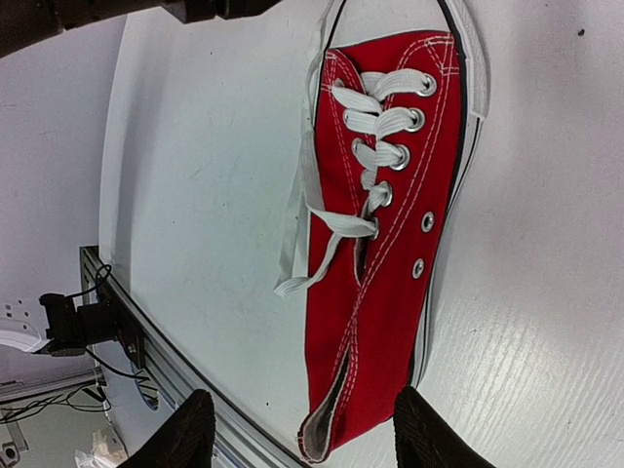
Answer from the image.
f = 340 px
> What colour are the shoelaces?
The shoelaces are white.
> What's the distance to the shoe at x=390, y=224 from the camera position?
Roughly 0.125 m.
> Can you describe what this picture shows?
A red canvas sneaker with white laces lies on a pale work surface, with dark gripper fingers at the bottom edge and a metal rail and cables off to the left.
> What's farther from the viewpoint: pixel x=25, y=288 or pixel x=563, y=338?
Pixel x=25, y=288.
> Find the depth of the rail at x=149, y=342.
Roughly 0.402 m.
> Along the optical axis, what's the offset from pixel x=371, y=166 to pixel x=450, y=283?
Roughly 0.024 m.
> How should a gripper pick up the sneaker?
Grip it firmly by its sides and keep the loose laces clear of the fingers so they don't snag.
